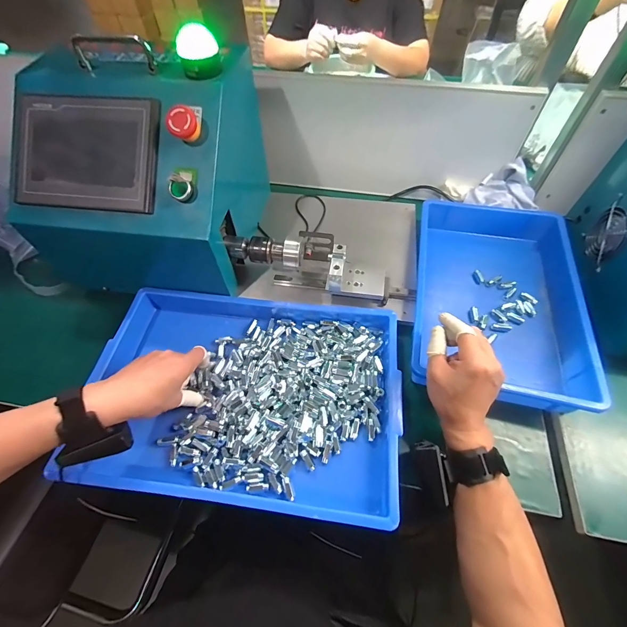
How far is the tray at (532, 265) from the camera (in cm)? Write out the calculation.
Opposite edges: (512, 210), (512, 403)
True size ≈ 32.1 cm
Apparent size = 403 - 210 = 193 px
Focal length ≈ 330 px
Depth = focal length · true size / apparent size = 330 · 32.1 / 193 = 54.9 cm
